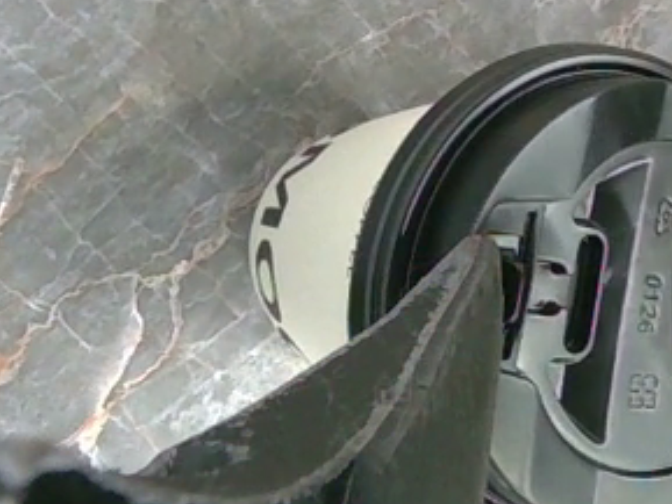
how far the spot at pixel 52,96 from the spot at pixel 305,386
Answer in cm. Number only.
16.9

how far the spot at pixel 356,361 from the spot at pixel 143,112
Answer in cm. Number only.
16.6

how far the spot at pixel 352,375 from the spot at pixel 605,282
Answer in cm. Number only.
7.8

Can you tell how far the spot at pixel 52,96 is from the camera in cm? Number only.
24.7

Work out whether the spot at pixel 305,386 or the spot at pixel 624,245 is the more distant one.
spot at pixel 624,245

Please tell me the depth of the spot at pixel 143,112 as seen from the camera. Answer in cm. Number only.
25.4

